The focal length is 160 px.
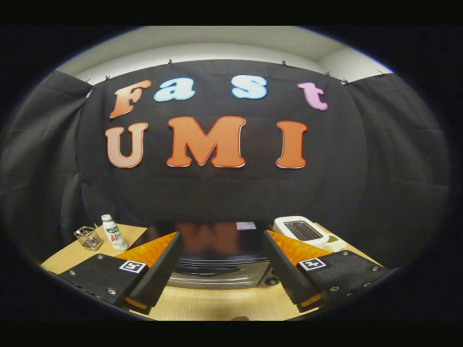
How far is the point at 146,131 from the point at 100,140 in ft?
1.10

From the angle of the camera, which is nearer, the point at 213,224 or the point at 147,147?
the point at 213,224

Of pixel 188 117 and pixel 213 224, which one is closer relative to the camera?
pixel 213 224

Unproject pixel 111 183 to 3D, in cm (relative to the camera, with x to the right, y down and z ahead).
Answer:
(-69.2, 5.5, 72.0)

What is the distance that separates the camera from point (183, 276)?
283 mm

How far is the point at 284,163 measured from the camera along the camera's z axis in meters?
0.74

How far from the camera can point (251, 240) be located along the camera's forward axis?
0.34m

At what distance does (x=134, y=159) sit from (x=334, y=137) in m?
1.10

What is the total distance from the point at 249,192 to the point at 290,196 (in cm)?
22.0

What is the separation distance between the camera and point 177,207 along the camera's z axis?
2.431 feet

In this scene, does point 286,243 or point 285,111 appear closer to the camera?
point 286,243

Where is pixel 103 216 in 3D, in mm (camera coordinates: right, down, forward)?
(-457, 173, 404)

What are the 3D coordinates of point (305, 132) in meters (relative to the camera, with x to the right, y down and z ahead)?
(0.382, -0.244, 0.729)

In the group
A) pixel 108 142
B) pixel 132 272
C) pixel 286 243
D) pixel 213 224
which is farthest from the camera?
pixel 108 142

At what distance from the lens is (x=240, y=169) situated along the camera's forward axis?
73.2 centimetres

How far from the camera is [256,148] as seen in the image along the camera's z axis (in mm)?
725

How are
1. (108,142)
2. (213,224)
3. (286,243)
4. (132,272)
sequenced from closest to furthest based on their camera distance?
(132,272) < (286,243) < (213,224) < (108,142)

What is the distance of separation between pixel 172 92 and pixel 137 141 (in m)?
0.34

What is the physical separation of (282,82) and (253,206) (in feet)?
2.60

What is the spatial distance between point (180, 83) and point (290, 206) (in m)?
0.94

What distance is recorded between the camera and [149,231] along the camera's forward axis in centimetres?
35.3

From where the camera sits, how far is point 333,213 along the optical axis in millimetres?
781

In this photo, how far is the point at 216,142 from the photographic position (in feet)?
2.34
